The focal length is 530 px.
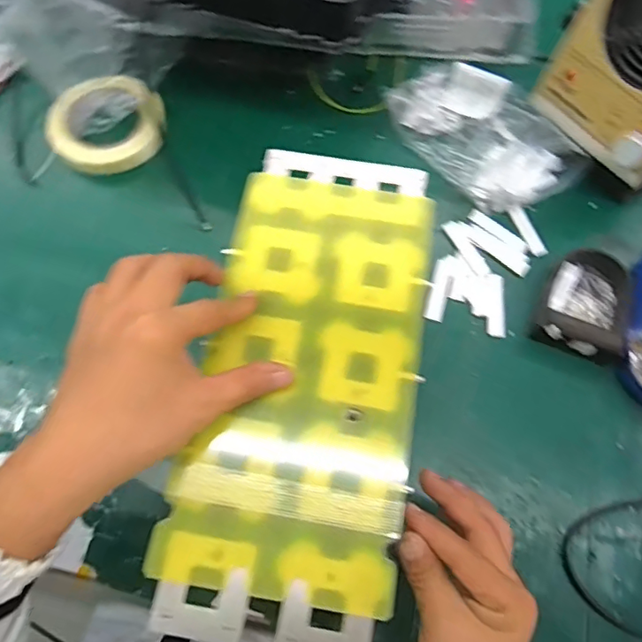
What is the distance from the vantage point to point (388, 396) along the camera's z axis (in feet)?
1.106

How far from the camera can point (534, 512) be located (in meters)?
0.448

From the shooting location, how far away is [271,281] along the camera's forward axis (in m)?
0.366

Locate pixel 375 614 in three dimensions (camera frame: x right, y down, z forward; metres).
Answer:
(0.030, 0.159, 0.295)

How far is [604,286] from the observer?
499 mm

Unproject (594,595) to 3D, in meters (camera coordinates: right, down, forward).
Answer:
(0.218, 0.218, 0.426)

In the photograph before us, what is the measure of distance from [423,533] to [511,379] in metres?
0.206

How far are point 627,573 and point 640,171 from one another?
0.357 metres

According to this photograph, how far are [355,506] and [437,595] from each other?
7.6 centimetres

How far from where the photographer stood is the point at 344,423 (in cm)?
33.2

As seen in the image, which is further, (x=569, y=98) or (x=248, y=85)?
(x=248, y=85)

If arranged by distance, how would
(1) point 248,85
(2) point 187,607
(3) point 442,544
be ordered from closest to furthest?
(2) point 187,607
(3) point 442,544
(1) point 248,85

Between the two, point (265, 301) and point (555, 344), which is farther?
point (555, 344)

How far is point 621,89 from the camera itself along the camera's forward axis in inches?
18.13

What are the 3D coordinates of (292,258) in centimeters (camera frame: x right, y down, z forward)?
(-2.0, -4.4, 37.3)

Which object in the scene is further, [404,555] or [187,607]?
[404,555]

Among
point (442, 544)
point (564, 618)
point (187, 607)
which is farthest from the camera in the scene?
point (564, 618)

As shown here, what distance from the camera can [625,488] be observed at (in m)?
0.451

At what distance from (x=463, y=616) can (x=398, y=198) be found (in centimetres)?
27.6

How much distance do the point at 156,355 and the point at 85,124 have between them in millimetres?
393

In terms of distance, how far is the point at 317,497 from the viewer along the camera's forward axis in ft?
1.040

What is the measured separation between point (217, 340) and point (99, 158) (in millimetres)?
317

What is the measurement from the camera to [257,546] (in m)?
0.308
